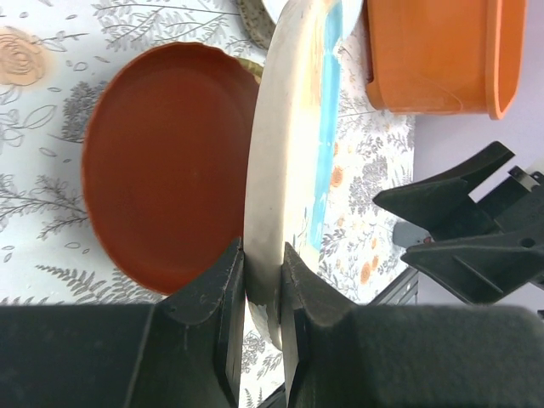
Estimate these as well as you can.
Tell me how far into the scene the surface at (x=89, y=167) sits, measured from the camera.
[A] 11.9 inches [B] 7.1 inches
[B] 7.1 inches
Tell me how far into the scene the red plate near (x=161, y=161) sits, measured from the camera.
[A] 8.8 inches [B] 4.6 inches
[A] 8.8 inches
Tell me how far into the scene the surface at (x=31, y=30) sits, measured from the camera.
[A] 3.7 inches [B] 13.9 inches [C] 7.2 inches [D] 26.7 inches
[C] 7.2 inches
